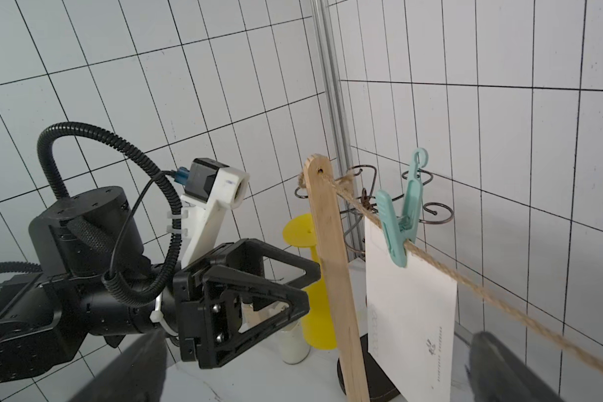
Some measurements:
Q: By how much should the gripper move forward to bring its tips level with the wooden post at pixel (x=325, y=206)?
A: 23 centimeters
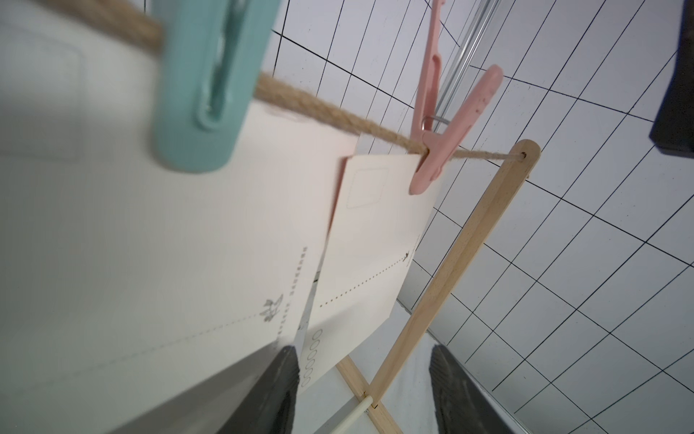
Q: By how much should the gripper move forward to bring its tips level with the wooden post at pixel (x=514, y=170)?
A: 19 centimeters
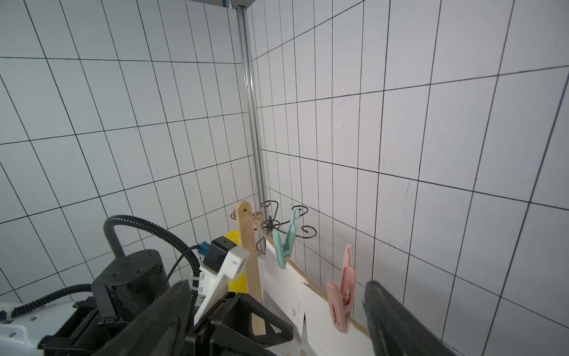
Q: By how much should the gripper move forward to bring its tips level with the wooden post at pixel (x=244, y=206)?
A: 23 centimeters
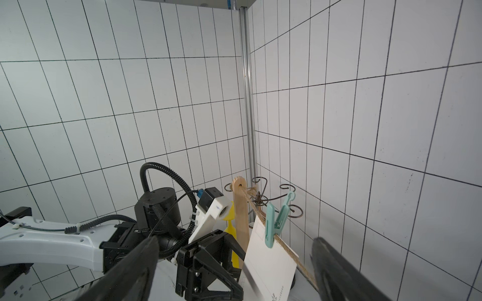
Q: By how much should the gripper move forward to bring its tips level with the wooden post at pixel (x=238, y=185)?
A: 21 centimeters
